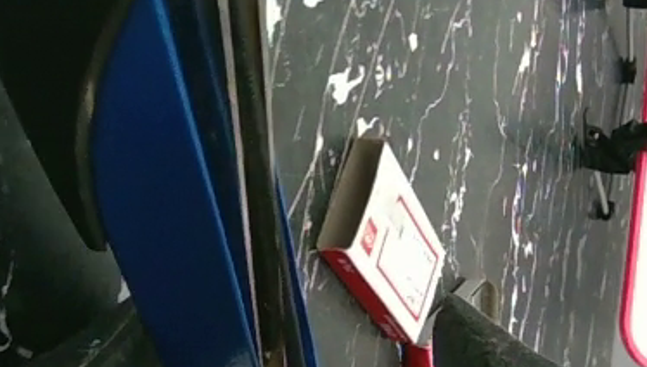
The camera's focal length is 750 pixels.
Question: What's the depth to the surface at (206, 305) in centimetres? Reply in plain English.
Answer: The distance from the camera to the surface at (206, 305) is 10.8 centimetres.

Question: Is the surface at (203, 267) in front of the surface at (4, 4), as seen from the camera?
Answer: no

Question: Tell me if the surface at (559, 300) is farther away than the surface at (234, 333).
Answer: yes

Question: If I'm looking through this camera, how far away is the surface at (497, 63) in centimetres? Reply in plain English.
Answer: From where the picture was taken, the surface at (497, 63) is about 35.8 centimetres away.

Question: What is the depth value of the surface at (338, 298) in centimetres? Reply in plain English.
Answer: The distance from the camera to the surface at (338, 298) is 23.2 centimetres.

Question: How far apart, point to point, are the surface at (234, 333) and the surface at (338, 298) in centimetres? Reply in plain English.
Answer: Measured in 3D, the distance from the surface at (234, 333) to the surface at (338, 298) is 12.2 centimetres.

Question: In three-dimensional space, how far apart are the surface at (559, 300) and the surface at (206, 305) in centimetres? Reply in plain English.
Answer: The surface at (206, 305) lies at a distance from the surface at (559, 300) of about 45.4 centimetres.

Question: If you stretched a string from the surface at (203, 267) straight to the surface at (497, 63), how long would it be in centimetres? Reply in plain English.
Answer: As the crow flies, the surface at (203, 267) to the surface at (497, 63) is 28.2 centimetres.

